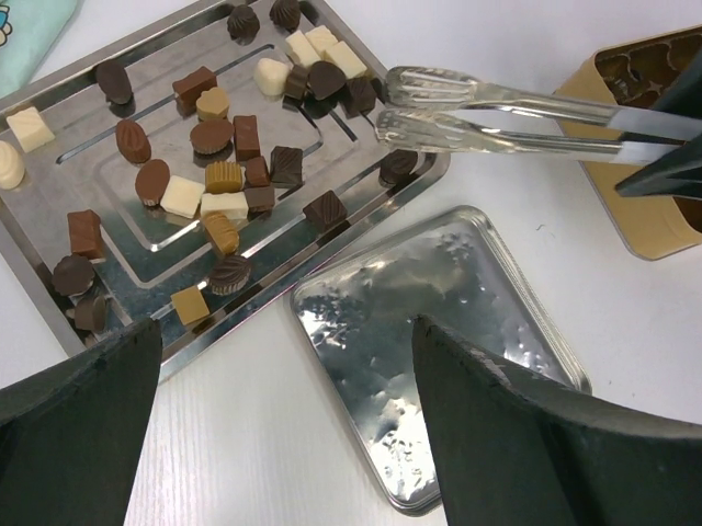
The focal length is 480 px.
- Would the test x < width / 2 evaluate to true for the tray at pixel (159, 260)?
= yes
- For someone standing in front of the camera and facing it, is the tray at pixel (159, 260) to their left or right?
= right
